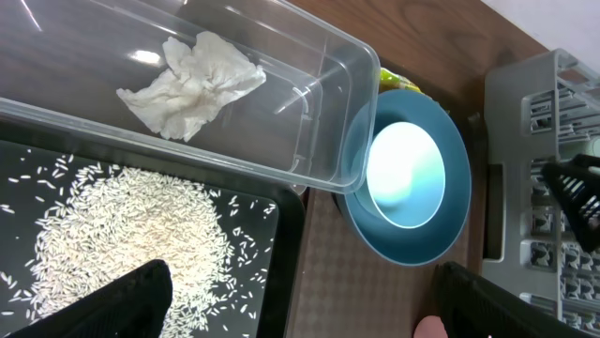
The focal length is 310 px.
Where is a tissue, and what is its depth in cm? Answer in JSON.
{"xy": [211, 75], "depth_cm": 27.1}
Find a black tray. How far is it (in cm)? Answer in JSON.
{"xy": [51, 142], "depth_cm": 23.6}
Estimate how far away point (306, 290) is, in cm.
32.8
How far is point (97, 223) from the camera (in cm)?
24.6
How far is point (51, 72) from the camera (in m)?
0.243
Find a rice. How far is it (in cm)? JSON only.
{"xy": [136, 217], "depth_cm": 25.9}
